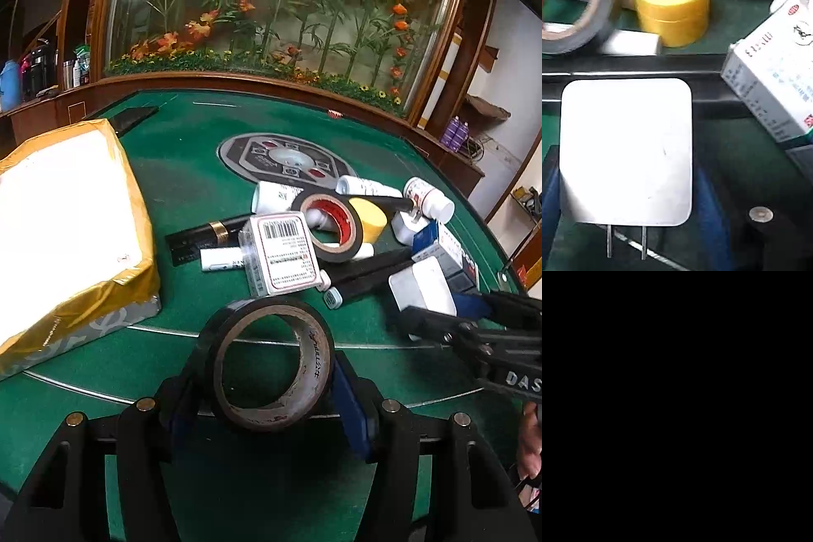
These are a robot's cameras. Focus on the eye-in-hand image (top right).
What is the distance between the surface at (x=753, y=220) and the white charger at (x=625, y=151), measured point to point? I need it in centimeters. 4.9 centimeters.
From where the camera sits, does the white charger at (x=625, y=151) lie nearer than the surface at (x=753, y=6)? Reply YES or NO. YES.
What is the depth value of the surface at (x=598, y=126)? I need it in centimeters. 10.8 centimeters.
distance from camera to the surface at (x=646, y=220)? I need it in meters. 0.107 meters.
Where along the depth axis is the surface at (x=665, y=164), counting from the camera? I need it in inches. 4.2 inches.
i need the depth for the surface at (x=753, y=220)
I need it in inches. 3.3 inches.
